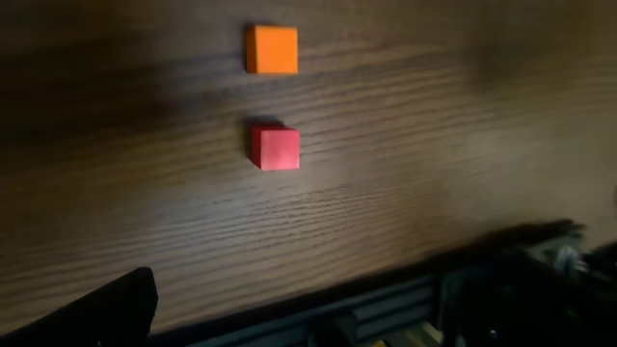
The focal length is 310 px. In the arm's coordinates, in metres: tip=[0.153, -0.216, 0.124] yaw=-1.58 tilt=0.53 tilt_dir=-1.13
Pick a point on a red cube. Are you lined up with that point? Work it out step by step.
Red cube: at (275, 139)
Spot straight below the gripper: (222, 182)
Error right in the image ≈ 0.030 m
Error up in the image ≈ 0.032 m
Image right, in the arm's axes = (cos(yaw), sin(yaw)) = (cos(-1.58), sin(-1.58)) = (-0.009, -1.000)
Image up, in the arm's axes = (-sin(yaw), cos(yaw)) = (1.000, -0.009)
Move = error right × image right + error up × image up = 0.030 × (-0.009, -1.000) + 0.032 × (1.000, -0.009) = (0.032, -0.030) m
New position = tip + move = (0.153, -0.216) + (0.032, -0.030) = (0.185, -0.246) m
Distance to move = √(0.032² + (-0.030)²) = 0.044 m
Lined up (within 0.02 m)? 0.044 ≥ 0.02, so no
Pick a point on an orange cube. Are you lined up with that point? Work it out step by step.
Orange cube: at (271, 40)
Spot straight below the gripper: (222, 182)
Error right in the image ≈ 0.028 m
Error up in the image ≈ 0.090 m
Image right, in the arm's axes = (cos(yaw), sin(yaw)) = (cos(-1.58), sin(-1.58)) = (-0.009, -1.000)
Image up, in the arm's axes = (-sin(yaw), cos(yaw)) = (1.000, -0.009)
Move = error right × image right + error up × image up = 0.028 × (-0.009, -1.000) + 0.090 × (1.000, -0.009) = (0.090, -0.029) m
New position = tip + move = (0.153, -0.216) + (0.090, -0.029) = (0.243, -0.245) m
Distance to move = √(0.090² + (-0.029)²) = 0.095 m
Lined up (within 0.02 m)? 0.095 ≥ 0.02, so no
